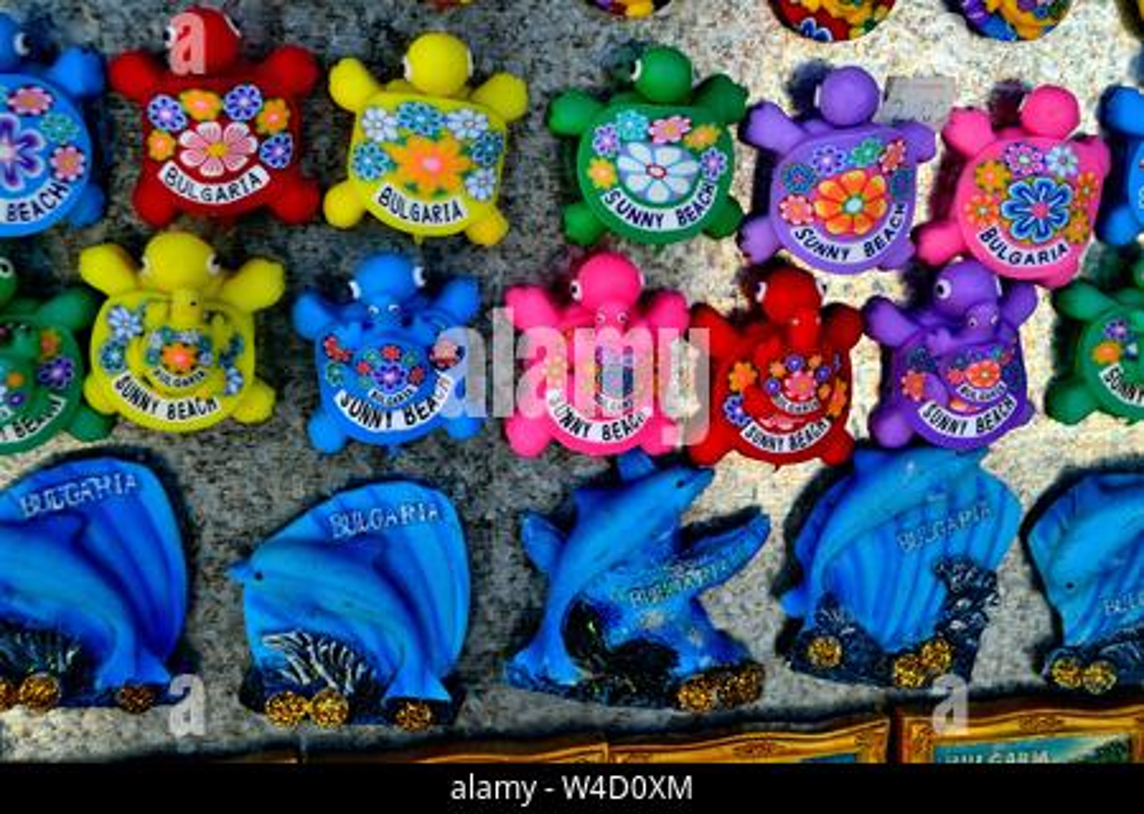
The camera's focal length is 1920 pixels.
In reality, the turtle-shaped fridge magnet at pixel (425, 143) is 52mm wide.
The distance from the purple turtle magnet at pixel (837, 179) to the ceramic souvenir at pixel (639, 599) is 131mm.
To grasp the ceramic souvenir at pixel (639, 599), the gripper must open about 72mm.
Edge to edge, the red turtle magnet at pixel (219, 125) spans 59mm.
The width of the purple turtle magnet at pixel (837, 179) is 54mm.
